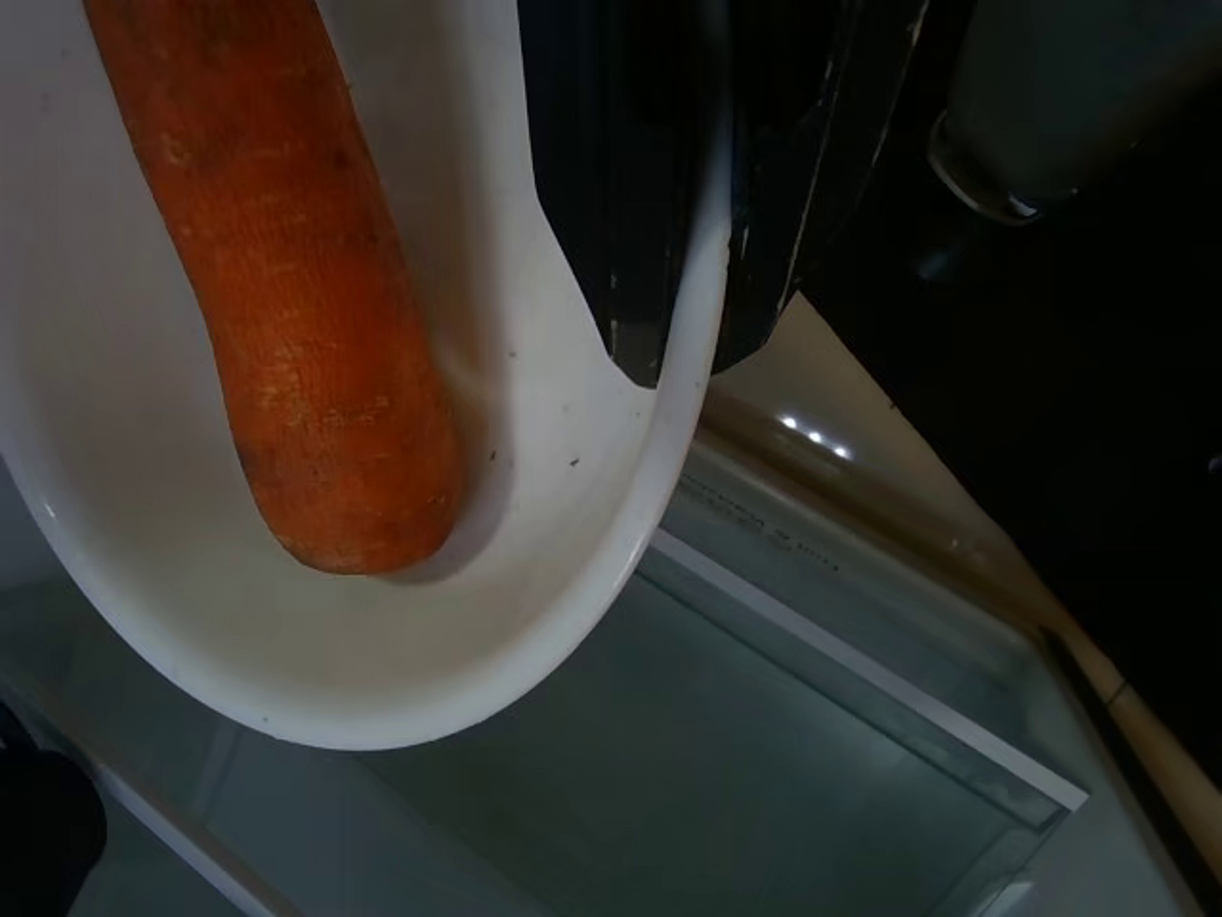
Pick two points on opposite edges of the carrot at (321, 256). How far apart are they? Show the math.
Physical size ≈ 3.5 cm
Opposite edges: (197, 299), (394, 232)
Size in the image = √((394 − 197)² + (299 − 232)²) = 208 px
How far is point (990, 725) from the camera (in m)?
0.40
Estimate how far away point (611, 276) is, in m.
0.07
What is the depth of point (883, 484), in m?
0.67
